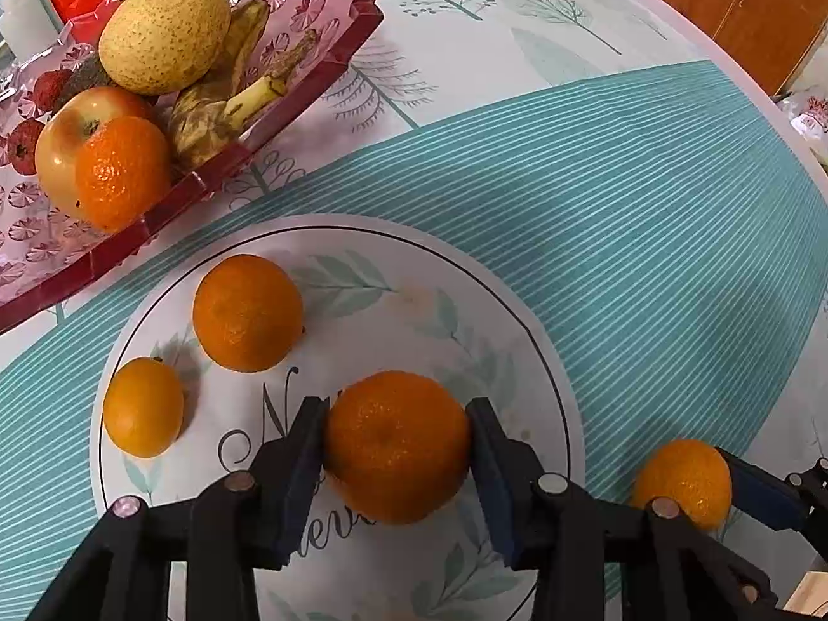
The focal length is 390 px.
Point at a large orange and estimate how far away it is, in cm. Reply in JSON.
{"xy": [395, 444], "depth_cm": 9.9}
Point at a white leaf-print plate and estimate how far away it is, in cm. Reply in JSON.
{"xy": [425, 324], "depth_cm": 14.7}
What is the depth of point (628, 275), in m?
0.155
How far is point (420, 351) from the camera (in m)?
0.144
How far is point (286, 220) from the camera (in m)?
0.163
